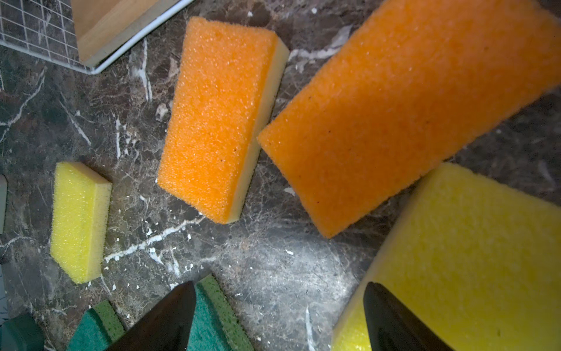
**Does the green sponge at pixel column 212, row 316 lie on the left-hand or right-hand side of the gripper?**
Left

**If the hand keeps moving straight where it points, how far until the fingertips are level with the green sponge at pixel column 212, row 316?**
2.8 centimetres

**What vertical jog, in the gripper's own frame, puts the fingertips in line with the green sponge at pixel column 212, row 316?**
6.2 centimetres down

